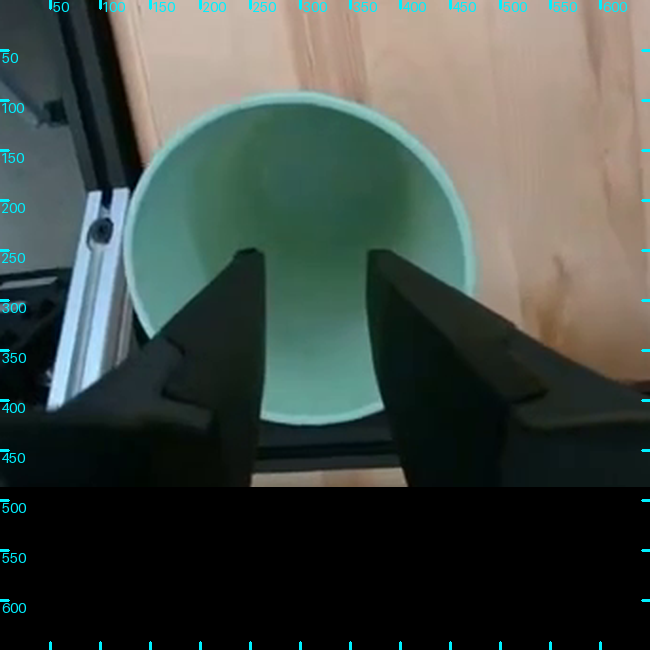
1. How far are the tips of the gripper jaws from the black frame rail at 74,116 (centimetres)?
About 18.3 centimetres.
